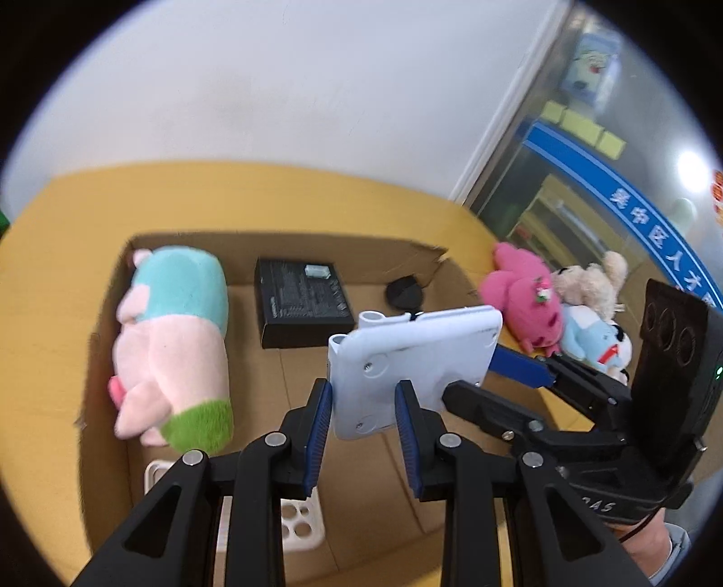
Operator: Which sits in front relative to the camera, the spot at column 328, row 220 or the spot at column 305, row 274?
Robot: spot at column 305, row 274
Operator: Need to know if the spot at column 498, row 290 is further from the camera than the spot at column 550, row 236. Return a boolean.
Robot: False
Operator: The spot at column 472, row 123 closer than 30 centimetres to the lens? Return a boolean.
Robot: False
